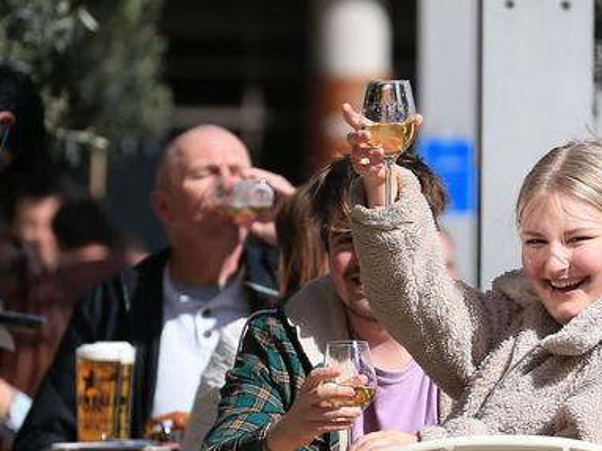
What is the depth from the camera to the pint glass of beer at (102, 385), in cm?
1053.1
